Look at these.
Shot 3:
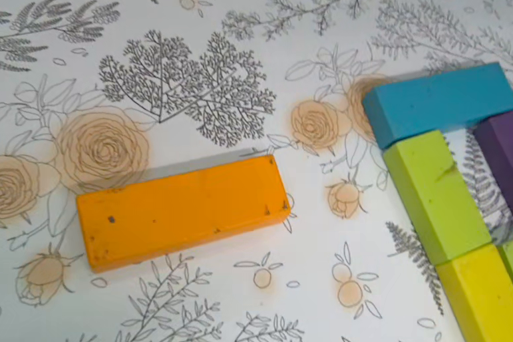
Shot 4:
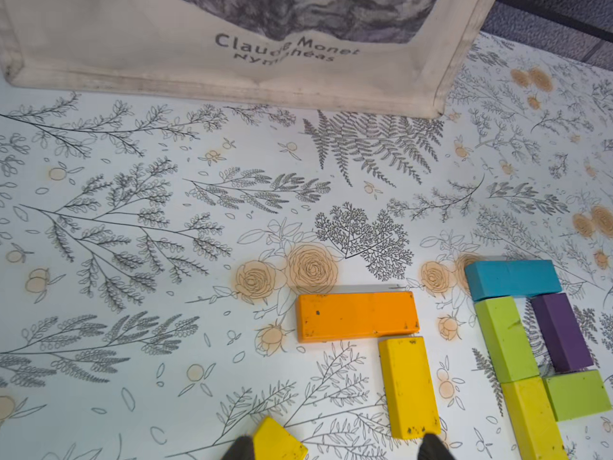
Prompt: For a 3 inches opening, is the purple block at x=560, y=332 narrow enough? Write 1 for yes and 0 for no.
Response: 1

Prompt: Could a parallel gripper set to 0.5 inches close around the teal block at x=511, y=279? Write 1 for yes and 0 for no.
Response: 0

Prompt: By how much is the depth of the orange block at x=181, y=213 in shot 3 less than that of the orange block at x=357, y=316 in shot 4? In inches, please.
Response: 1.3 inches.

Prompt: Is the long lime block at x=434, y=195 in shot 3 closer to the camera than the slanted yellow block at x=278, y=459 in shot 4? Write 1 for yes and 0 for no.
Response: 0

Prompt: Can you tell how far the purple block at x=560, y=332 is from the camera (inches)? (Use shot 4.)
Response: 10.7 inches.

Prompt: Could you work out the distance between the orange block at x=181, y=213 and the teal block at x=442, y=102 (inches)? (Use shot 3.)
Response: 6.0 inches.

